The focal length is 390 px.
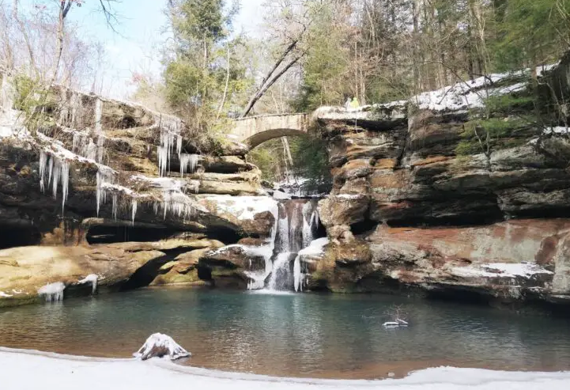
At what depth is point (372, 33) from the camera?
72.1 feet

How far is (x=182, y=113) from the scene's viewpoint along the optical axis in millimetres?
20240

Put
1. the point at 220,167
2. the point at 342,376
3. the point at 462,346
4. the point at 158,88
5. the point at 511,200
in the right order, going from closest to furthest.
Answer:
the point at 342,376 → the point at 462,346 → the point at 511,200 → the point at 220,167 → the point at 158,88

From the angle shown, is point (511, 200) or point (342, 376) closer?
point (342, 376)

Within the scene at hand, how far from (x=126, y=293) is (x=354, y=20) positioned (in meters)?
20.7

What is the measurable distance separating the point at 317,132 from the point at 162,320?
13598 millimetres

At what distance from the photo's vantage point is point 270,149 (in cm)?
3395

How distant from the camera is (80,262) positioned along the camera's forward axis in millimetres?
12493

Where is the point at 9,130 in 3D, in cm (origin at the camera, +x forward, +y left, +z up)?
(1037, 739, 172)

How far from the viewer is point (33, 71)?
1203 cm

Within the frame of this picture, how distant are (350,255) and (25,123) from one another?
10.9 metres

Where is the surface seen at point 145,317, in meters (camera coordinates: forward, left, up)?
(9.36, 3.38, -2.95)

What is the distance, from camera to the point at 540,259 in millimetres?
10058

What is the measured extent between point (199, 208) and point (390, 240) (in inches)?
299

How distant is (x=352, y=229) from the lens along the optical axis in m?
16.0

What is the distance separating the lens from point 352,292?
14.1 metres

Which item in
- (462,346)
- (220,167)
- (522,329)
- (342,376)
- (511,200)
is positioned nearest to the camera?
(342,376)

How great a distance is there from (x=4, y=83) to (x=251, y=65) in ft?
56.7

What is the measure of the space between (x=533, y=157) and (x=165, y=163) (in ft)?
44.2

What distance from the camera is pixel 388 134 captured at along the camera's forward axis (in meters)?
15.8

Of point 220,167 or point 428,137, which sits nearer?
point 428,137

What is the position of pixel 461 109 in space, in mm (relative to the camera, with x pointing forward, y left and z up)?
(12697, -5605, 2716)

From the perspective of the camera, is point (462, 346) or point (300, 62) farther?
point (300, 62)
